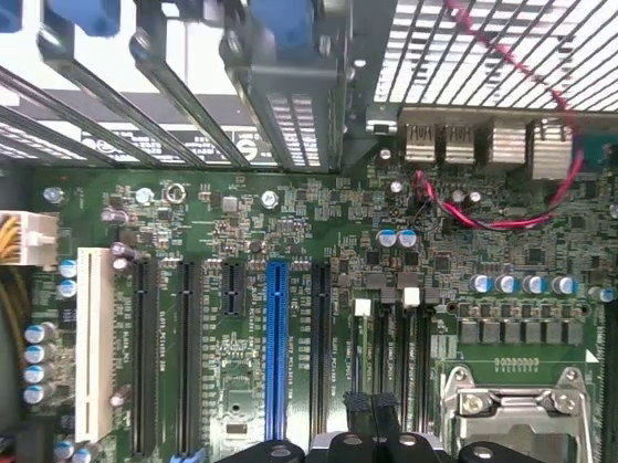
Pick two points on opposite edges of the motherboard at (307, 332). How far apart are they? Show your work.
Actual size ~ 27.3 cm
Edge pixels: (38, 343), (607, 321)
Size in pixels = sqrt((607 - 38)**2 + (343 - 321)**2) = 569 px
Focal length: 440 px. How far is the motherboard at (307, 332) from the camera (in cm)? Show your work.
Distance = focal length * actual size / size in pixels = 440 * 27.3 / 569 = 21.1 cm
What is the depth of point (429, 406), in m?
0.210
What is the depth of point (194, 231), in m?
0.206
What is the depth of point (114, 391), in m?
0.204
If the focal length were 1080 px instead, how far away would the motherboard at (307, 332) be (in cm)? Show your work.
Distance = focal length * actual size / size in pixels = 1080 * 27.3 / 569 = 51.8 cm
